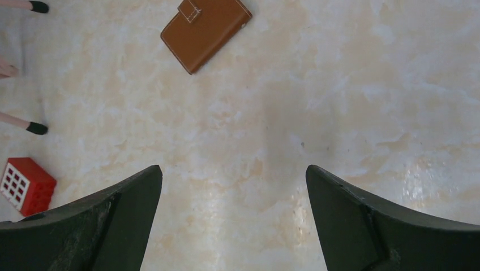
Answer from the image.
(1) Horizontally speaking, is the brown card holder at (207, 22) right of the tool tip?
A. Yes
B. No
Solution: B
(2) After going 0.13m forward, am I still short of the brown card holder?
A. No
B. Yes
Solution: B
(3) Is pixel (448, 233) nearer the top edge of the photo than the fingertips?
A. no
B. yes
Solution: A
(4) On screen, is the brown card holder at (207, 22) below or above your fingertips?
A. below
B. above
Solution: B
